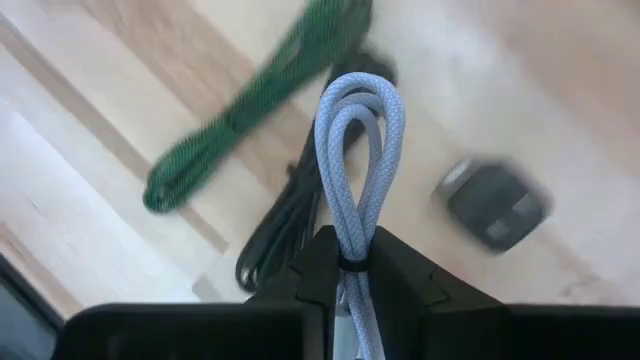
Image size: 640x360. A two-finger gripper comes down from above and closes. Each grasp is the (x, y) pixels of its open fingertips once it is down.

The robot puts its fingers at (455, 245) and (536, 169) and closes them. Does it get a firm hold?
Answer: Yes

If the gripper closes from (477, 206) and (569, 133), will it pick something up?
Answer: No

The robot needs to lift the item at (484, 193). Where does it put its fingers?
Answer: [[430, 251], [546, 144]]

